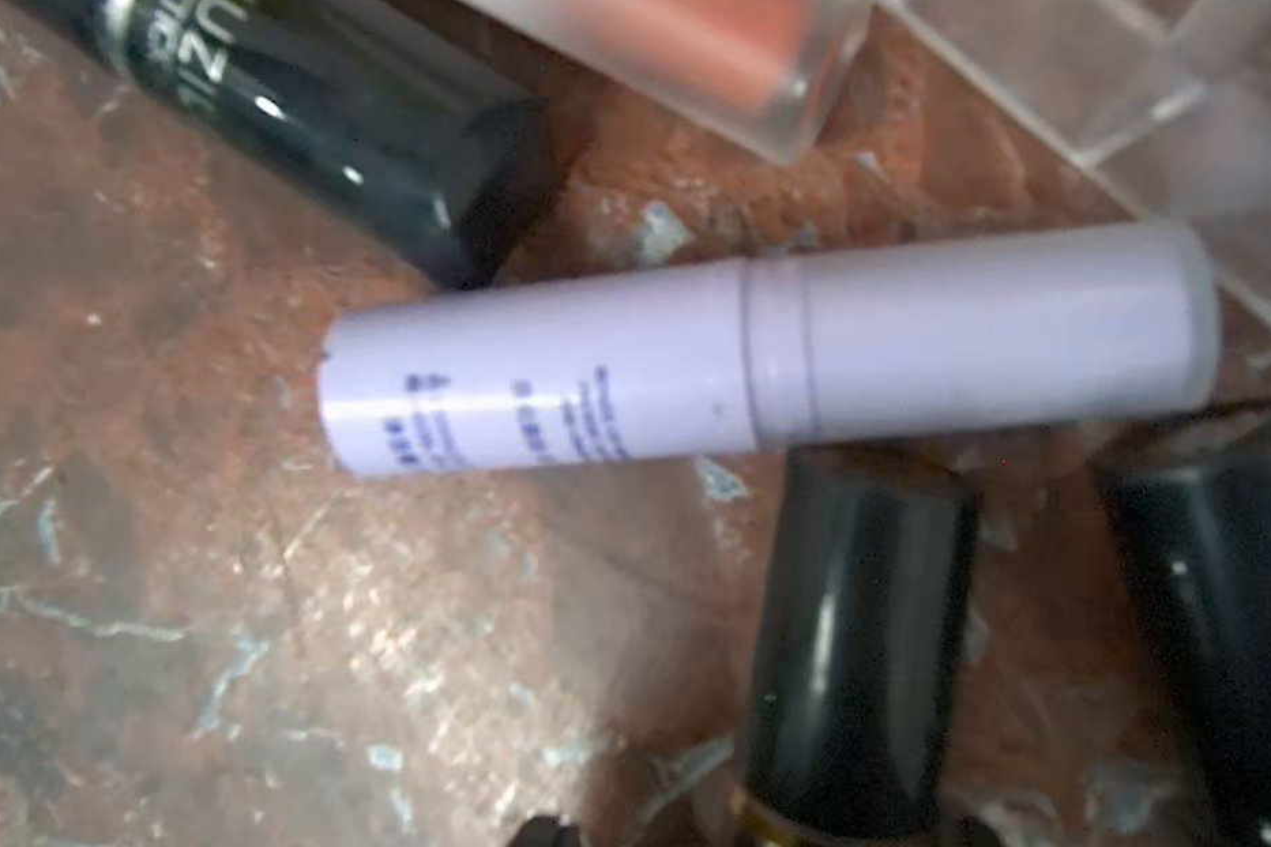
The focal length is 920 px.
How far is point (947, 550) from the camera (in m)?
0.08
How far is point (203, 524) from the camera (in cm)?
10.8
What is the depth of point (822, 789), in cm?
8.0
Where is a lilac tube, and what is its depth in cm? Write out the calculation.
Location: (1027, 327)
Opposite edges: (319, 391), (1218, 313)
Size in pixels = √((1218 − 319)² + (391 − 313)²) = 902 px
Actual size ≈ 8.2 cm
Depth = focal length × actual size / size in pixels = 920 × 8.2 / 902 = 8.4 cm
